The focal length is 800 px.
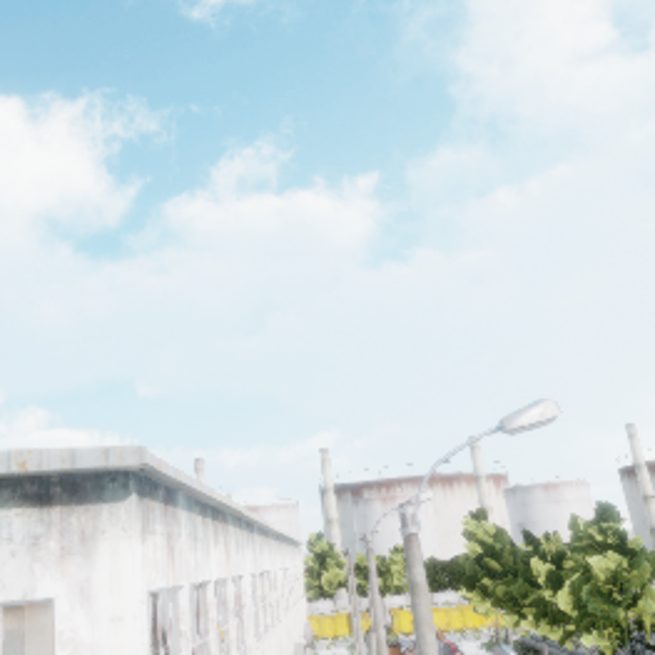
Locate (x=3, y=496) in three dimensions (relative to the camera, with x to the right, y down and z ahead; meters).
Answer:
(-5.53, 2.89, 12.99)

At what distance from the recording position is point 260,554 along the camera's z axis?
119 ft

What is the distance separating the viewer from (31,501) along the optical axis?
12985 mm

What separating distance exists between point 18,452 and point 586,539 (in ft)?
118

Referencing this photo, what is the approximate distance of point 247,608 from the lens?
2884 centimetres

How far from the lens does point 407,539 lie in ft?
40.2

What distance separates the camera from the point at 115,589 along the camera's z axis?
1266 centimetres

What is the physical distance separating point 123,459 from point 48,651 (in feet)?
21.8

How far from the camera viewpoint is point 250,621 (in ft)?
95.9

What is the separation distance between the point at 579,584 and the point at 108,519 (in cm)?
3490

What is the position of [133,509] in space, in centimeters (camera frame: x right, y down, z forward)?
(-332, 302, 1311)

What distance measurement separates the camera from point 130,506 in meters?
13.0

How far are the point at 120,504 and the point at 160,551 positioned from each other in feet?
7.80

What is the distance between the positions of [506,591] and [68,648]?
4983 centimetres

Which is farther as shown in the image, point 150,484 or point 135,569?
point 150,484

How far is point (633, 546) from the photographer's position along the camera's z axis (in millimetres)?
42908

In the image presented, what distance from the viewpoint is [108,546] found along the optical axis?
12817 millimetres

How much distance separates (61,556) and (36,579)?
516mm

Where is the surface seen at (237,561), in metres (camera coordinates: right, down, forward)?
(-3.30, 7.84, 27.29)
